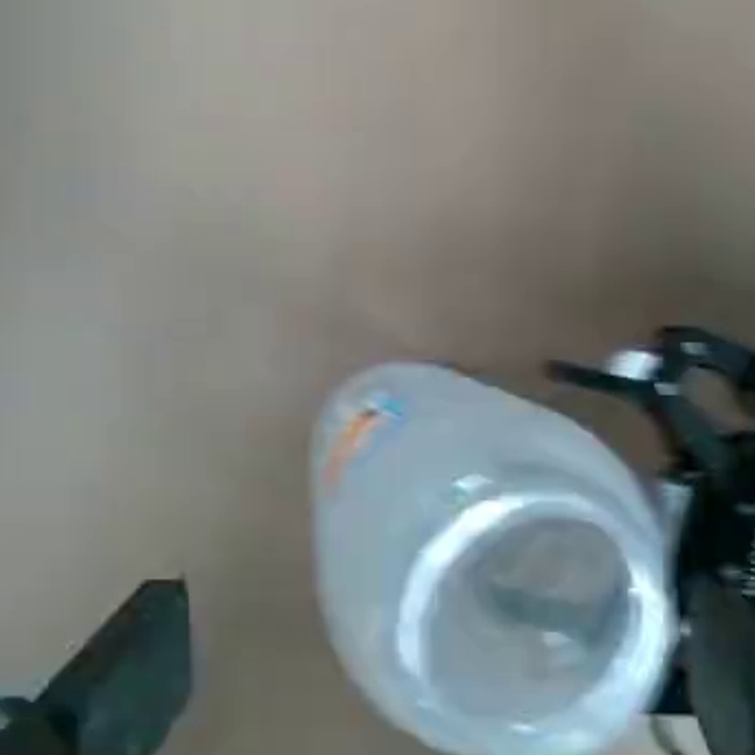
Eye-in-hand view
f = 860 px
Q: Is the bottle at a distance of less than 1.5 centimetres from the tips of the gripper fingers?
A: no
